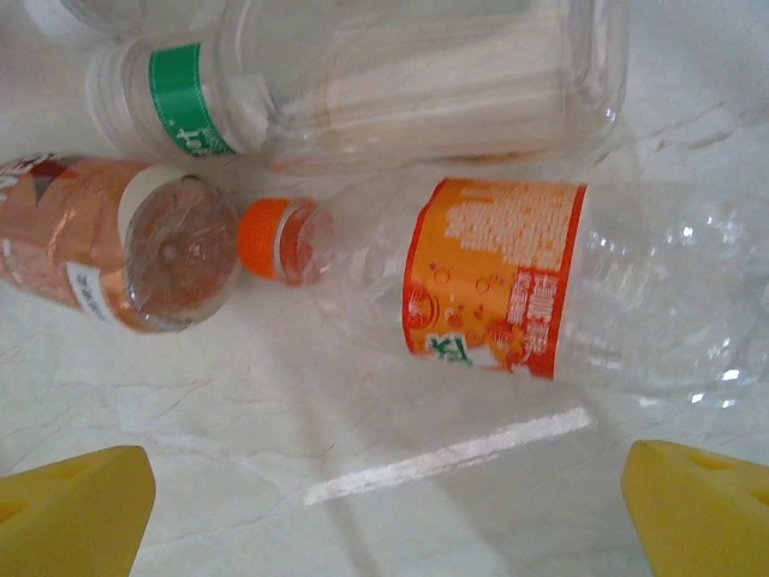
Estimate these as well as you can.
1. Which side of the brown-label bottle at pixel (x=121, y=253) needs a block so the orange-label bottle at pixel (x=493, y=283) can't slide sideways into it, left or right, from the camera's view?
Right
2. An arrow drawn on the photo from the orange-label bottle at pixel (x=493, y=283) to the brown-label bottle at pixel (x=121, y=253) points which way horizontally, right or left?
Left
